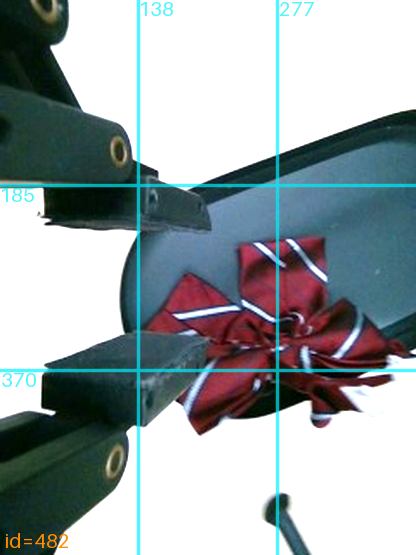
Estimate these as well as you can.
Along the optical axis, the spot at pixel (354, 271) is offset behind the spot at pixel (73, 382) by 20.6 cm.
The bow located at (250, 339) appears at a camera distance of 25.0 cm.
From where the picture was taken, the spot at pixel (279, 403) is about 25.7 cm away.
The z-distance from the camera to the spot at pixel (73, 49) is 24.9 cm.
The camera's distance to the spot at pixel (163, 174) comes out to 26.2 cm.
